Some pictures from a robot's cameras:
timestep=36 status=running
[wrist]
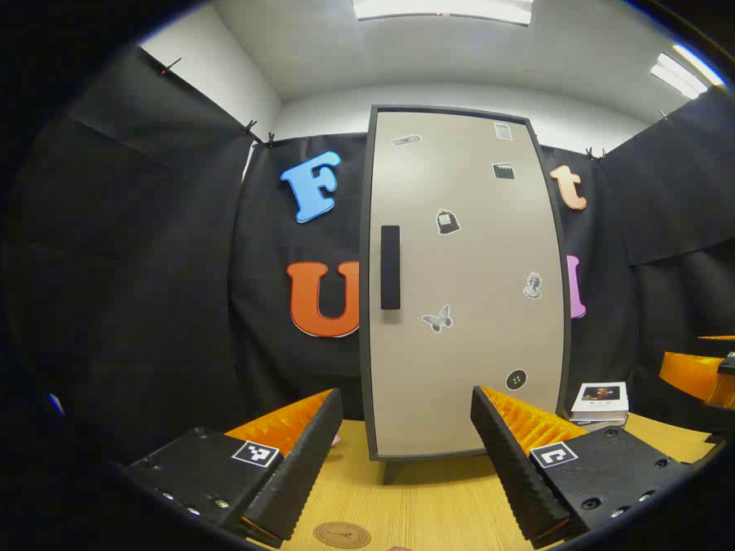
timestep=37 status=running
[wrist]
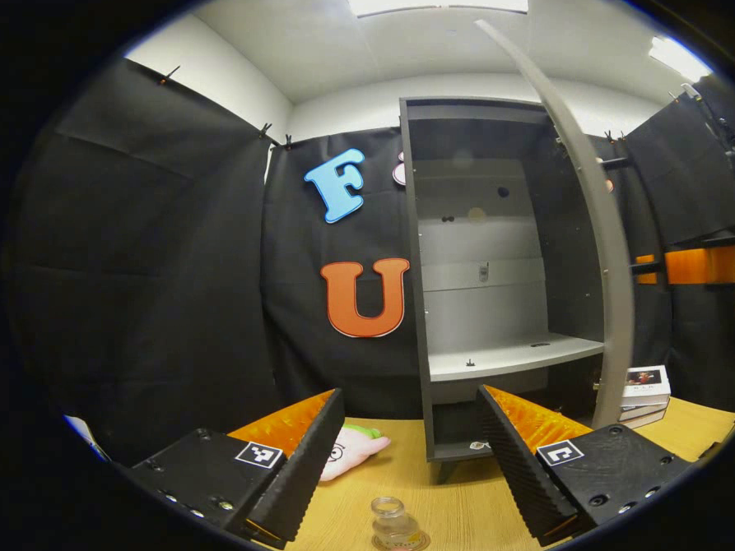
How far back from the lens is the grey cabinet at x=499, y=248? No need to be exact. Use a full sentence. The range from the camera to the grey cabinet at x=499, y=248 is 62 centimetres.
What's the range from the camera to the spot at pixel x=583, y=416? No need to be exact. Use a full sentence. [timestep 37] The distance from the camera to the spot at pixel x=583, y=416 is 32 centimetres.
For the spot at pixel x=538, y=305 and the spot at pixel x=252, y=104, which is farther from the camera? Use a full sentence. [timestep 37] Of the spot at pixel x=538, y=305 and the spot at pixel x=252, y=104, the one sitting further away is the spot at pixel x=252, y=104.
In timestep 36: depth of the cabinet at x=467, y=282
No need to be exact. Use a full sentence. The camera is separated from the cabinet at x=467, y=282 by 41 centimetres.
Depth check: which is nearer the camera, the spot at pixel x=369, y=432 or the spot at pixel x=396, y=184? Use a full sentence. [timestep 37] Of the spot at pixel x=369, y=432 and the spot at pixel x=396, y=184, nearest the camera position is the spot at pixel x=369, y=432.
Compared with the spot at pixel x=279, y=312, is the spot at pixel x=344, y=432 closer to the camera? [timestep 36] Yes.
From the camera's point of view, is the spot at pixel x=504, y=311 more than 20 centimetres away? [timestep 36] Yes.
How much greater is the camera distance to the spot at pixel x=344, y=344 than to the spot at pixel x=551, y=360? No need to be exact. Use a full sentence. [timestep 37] Subtracting the depth of the spot at pixel x=551, y=360 from that of the spot at pixel x=344, y=344 gives 54 centimetres.
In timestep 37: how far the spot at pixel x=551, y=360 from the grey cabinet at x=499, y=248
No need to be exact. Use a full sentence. The real-world distance between the spot at pixel x=551, y=360 and the grey cabinet at x=499, y=248 is approximately 38 centimetres.
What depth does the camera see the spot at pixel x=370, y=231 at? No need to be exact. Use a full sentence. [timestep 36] Relative to the camera, the spot at pixel x=370, y=231 sits at a depth of 44 centimetres.
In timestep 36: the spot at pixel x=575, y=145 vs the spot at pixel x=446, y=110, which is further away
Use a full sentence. Given the spot at pixel x=575, y=145 and the spot at pixel x=446, y=110, the farther one from the lens is the spot at pixel x=575, y=145.
